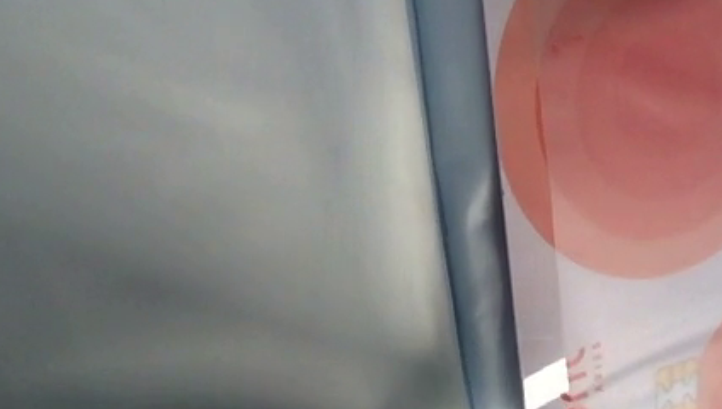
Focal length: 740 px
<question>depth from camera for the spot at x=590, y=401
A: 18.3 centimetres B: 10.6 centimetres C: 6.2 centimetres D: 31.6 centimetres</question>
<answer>B</answer>
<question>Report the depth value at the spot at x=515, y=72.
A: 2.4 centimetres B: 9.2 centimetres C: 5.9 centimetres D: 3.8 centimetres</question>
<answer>B</answer>
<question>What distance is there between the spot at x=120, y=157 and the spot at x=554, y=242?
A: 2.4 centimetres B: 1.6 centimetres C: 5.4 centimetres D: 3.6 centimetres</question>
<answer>C</answer>
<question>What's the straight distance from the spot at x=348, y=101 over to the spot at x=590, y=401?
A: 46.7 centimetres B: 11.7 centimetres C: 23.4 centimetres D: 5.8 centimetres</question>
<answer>D</answer>
